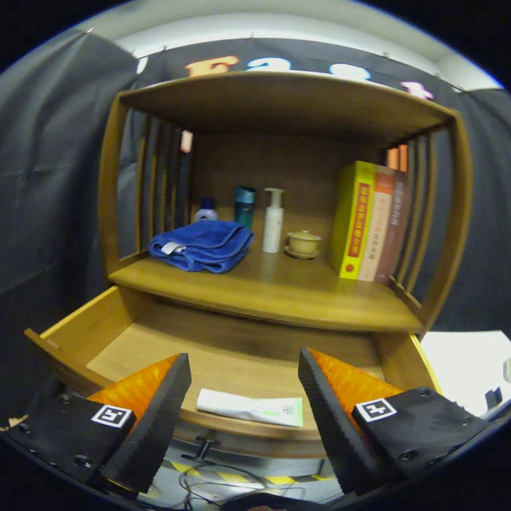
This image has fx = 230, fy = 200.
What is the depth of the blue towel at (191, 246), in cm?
50.8
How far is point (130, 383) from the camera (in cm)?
10.2
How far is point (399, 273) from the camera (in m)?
0.422
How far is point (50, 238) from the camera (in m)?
0.628
